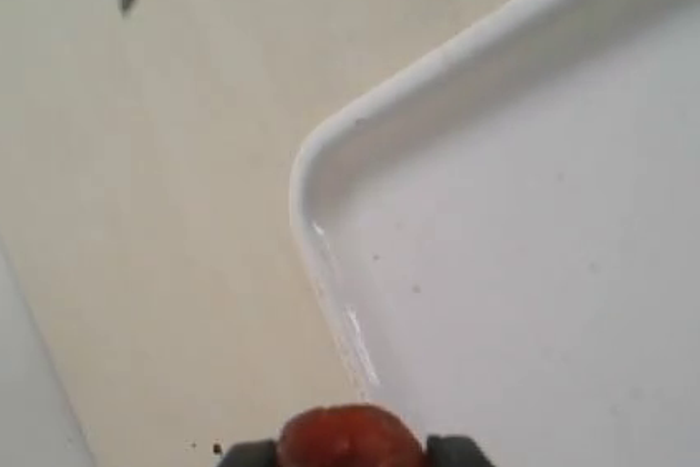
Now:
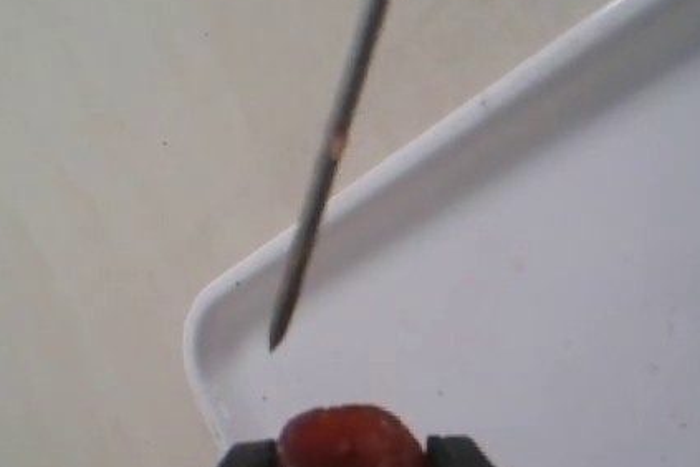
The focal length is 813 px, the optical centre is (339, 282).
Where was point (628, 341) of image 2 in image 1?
out of view
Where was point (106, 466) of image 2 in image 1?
[200, 317]
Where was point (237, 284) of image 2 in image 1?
[358, 122]
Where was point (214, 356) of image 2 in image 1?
[324, 206]
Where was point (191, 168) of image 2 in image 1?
out of view
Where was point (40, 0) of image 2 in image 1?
out of view
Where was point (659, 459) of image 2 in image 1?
out of view
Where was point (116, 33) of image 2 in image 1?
out of view
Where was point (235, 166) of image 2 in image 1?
out of view
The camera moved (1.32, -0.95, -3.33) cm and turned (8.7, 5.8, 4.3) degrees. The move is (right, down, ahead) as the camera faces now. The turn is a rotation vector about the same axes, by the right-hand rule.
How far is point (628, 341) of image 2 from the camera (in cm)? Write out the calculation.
Same point in image 1: out of view, so can't triangulate
Estimated depth ~ 20.2 cm
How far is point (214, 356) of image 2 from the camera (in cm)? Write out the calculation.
Same point in image 1: (324, 206)
Lens distortion: small
Corrected for the turn = (324, 206) rotated by (-8.7, -5.8, -4.3) degrees = (240, 334)
Shift in x = 240 - 214 = 26 px
Pixels from centre = 240 - 339 = -99 px
Depth = (focal length * move right - pixels from centre * move ahead) / shift = (813 * 1.32 - (-99) * (-3.33)) / 26 = (1073.16 - 329.67) / 26 = 743.49 / 26 = 28.6 cm
